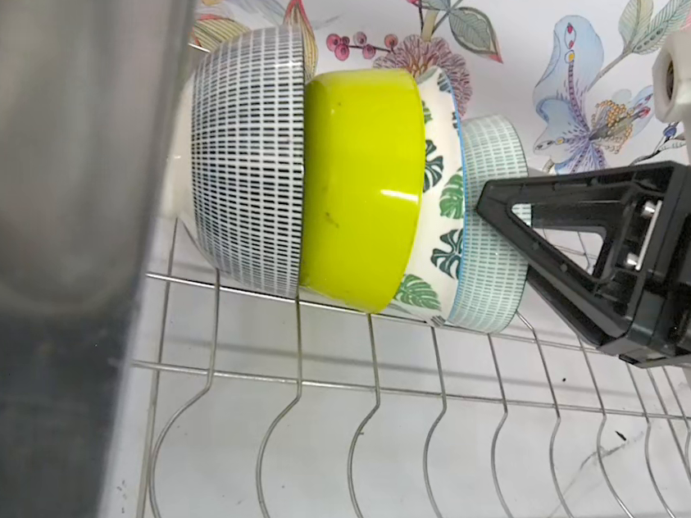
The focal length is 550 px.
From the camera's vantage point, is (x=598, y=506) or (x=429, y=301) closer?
(x=429, y=301)

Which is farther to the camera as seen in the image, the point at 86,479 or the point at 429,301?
the point at 429,301

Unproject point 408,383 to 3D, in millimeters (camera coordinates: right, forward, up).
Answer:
(39, 322, -69)

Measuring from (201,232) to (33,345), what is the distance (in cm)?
17.3

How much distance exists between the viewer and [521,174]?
0.820ft

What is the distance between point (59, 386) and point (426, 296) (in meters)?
0.19

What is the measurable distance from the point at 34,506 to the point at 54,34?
5.3cm

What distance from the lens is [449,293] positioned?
24.7 cm

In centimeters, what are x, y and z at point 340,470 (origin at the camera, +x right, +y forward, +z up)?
(0.0, 27.7, -10.0)

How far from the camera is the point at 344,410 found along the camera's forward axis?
0.979ft

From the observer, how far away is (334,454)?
0.924 feet

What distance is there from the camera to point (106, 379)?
2.85 inches

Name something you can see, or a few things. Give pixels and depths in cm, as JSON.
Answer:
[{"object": "dish rack", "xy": [47, 156], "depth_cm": 6.1}]

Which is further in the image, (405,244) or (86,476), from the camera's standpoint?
(405,244)

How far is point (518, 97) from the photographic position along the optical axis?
18.63 inches

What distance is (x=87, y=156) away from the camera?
0.202 ft

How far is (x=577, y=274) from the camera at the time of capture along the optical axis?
8.19 inches

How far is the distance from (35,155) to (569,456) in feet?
1.15
